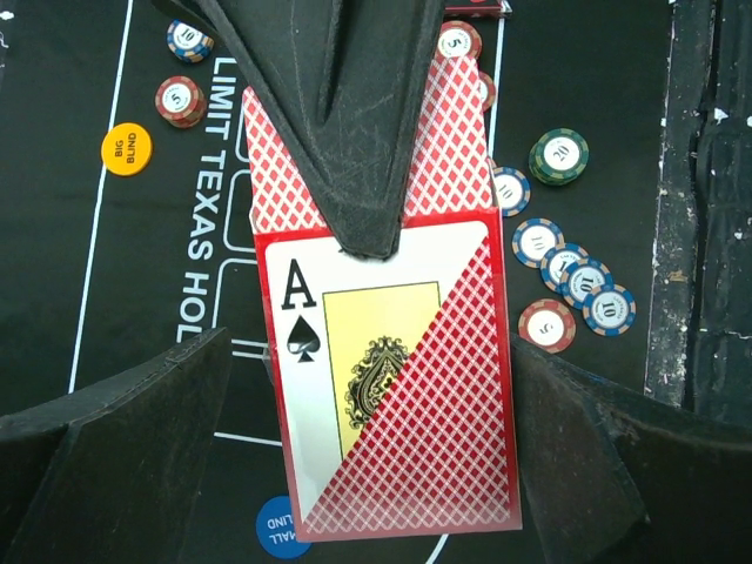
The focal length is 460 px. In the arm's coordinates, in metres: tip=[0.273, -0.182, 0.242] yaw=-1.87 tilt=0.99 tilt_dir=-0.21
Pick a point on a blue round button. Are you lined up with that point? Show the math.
Blue round button: at (275, 529)
Going straight down, the gripper lands at: (361, 341)
Error right in the image ≈ -0.100 m
Error up in the image ≈ -0.153 m
Image right, in the arm's axes = (cos(yaw), sin(yaw)) = (cos(-1.87), sin(-1.87)) = (-0.295, -0.956)
Image up, in the arm's axes = (-sin(yaw), cos(yaw)) = (0.956, -0.295)
Move = error right × image right + error up × image up = -0.100 × (-0.295, -0.956) + (-0.153) × (0.956, -0.295) = (-0.117, 0.141) m
Goal = tip + move = (0.273, -0.182) + (-0.117, 0.141) = (0.156, -0.041) m
Distance to move = √((-0.117)² + 0.141²) = 0.183 m
Lined up (within 0.02 m)? 0.183 ≥ 0.02, so no
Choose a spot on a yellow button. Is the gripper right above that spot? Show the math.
Yellow button: at (126, 146)
Going straight down, the gripper lands at: (361, 341)
Error right in the image ≈ -0.250 m
Error up in the image ≈ 0.172 m
Image right, in the arm's axes = (cos(yaw), sin(yaw)) = (cos(-1.87), sin(-1.87)) = (-0.295, -0.956)
Image up, in the arm's axes = (-sin(yaw), cos(yaw)) = (0.956, -0.295)
Move = error right × image right + error up × image up = -0.250 × (-0.295, -0.956) + 0.172 × (0.956, -0.295) = (0.238, 0.188) m
Goal = tip + move = (0.273, -0.182) + (0.238, 0.188) = (0.511, 0.006) m
Distance to move = √(0.238² + 0.188²) = 0.303 m
Lined up (within 0.02 m)? 0.303 ≥ 0.02, so no
